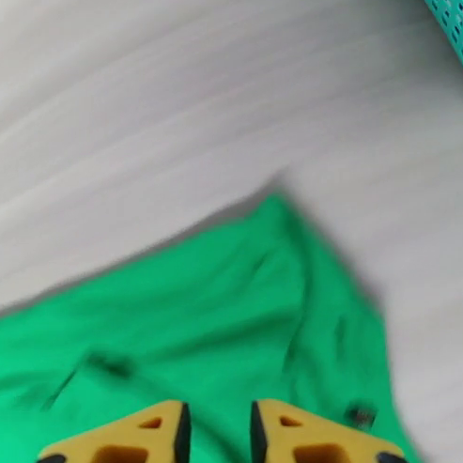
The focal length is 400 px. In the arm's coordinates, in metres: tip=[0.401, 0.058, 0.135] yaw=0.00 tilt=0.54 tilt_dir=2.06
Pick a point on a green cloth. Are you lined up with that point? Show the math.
Green cloth: pixel (243, 313)
Spot straight below the gripper: (294, 309)
Offset right in the picture ≈ -0.028 m
Offset up in the picture ≈ -0.003 m
Picture right, in the arm's axes = (cos(yaw), sin(yaw)) = (cos(0.00), sin(0.00)) = (1.000, 0.000)
Picture up, in the arm's axes = (-sin(yaw), cos(yaw)) = (0.000, 1.000)
Move = offset right · picture right + offset up · picture up = -0.028 · (1.000, 0.000) + (-0.003) · (0.000, 1.000) = (-0.028, -0.003) m
Goal = tip + move = (0.401, 0.058) + (-0.028, -0.003) = (0.373, 0.055) m
Length of the move = √((-0.028)² + (-0.003)²) = 0.028 m
Lined up (within 0.02 m)? 0.028 ≥ 0.02, so no
